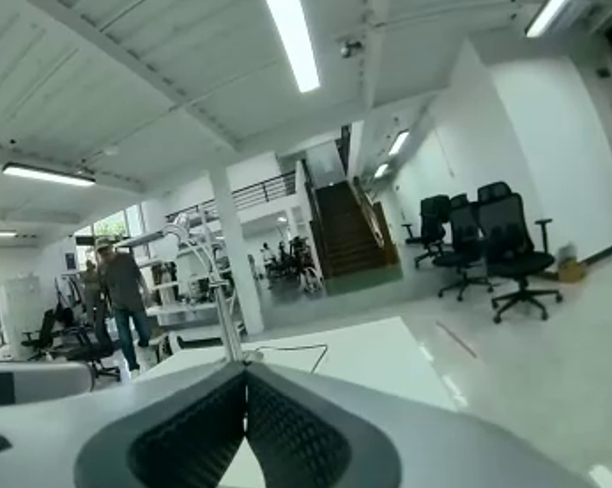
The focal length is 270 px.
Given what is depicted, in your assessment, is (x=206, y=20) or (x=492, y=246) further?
(x=492, y=246)

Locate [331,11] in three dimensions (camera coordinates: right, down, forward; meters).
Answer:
(0.315, -1.961, 1.871)

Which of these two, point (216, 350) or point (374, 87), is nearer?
point (216, 350)

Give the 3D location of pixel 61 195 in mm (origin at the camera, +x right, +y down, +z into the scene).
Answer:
(-3863, -777, 3102)

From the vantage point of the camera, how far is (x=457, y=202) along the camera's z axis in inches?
128.36

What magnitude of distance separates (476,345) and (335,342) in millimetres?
1815

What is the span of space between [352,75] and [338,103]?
0.61 m

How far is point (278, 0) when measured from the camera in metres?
1.25

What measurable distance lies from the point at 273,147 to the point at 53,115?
279.2 centimetres

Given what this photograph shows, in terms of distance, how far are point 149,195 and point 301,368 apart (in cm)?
440.5

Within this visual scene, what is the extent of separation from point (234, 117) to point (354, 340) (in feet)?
10.51

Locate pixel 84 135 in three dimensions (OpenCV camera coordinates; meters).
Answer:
(-2.409, -1.232, 2.175)

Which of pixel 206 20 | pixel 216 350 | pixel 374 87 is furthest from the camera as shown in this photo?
pixel 374 87

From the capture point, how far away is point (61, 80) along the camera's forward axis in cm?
139.5

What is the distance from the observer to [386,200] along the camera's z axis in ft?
17.36

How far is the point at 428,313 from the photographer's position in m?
2.85

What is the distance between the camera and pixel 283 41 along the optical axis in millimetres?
1613

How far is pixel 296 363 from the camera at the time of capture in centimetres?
63.9

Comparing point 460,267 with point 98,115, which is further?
point 460,267

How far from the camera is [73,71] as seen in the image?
138.9 centimetres

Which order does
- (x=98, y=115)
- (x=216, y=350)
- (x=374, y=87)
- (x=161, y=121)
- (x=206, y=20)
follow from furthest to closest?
(x=374, y=87) → (x=161, y=121) → (x=98, y=115) → (x=206, y=20) → (x=216, y=350)

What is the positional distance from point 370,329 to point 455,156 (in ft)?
13.31

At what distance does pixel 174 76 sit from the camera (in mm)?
2008
